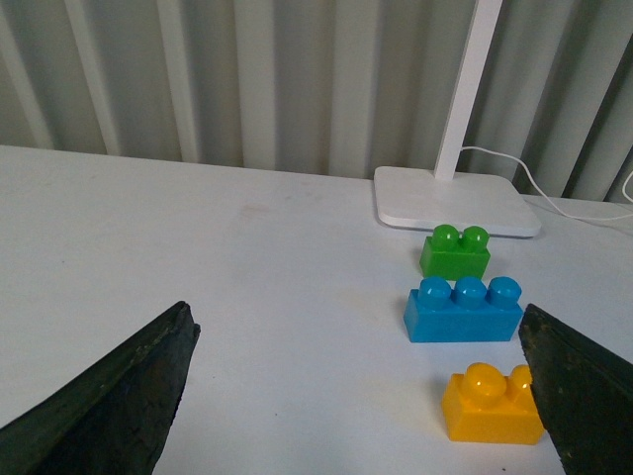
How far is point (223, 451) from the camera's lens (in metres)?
0.26

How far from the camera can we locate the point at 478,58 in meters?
0.50

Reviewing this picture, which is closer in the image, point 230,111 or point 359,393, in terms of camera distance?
point 359,393

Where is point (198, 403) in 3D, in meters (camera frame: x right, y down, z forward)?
(-0.087, 0.118, 0.289)

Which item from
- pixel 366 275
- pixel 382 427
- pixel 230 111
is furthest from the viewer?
pixel 230 111

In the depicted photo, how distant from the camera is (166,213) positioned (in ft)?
1.69

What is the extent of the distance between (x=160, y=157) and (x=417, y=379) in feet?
1.92

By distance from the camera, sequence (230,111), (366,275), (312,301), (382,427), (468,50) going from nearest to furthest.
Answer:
(382,427) < (312,301) < (366,275) < (468,50) < (230,111)

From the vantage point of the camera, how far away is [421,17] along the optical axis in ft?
1.79

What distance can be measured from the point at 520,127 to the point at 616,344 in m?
0.36

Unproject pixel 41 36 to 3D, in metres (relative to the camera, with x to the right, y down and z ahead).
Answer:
(-0.423, -0.318, 0.602)

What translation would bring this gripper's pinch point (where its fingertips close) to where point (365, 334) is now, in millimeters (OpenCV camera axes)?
(34, 64, 251)

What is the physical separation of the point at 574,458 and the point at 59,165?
729 mm

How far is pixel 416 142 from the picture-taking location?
63.9 centimetres

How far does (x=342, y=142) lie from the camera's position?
2.100 ft

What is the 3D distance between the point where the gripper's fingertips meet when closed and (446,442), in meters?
0.22

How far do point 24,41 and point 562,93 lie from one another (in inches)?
32.10

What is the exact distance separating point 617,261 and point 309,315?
1.288 feet

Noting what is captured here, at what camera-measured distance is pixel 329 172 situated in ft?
2.21

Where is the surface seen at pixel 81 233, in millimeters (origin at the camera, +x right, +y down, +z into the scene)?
(-277, -12, 463)

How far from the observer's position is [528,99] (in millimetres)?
569

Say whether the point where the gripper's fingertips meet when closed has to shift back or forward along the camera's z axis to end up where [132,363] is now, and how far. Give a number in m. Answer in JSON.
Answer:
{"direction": "back", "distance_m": 0.029}

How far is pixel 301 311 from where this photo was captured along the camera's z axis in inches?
14.79

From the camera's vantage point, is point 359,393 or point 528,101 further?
point 528,101

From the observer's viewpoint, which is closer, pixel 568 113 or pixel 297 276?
pixel 297 276

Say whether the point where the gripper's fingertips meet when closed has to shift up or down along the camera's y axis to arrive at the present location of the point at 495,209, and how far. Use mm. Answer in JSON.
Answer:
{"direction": "up", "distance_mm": 64}
